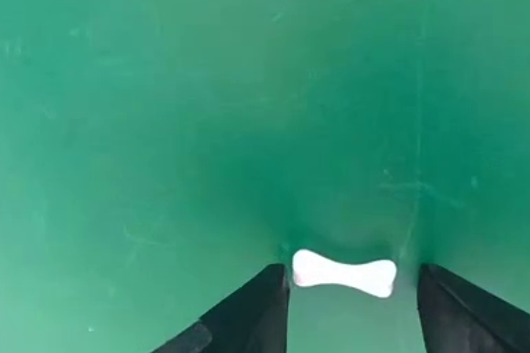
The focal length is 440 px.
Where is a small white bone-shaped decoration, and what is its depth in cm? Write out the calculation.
Pixel: (346, 274)
Opposite edges: (292, 266), (395, 280)
Apparent size = √((395 − 292)² + (280 − 266)²) = 104 px
Actual size ≈ 2.5 cm
Depth = focal length × actual size / apparent size = 440 × 2.5 / 104 = 10.6 cm
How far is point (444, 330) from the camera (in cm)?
8.9
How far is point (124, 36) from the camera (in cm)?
9.7
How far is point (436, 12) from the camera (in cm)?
8.6
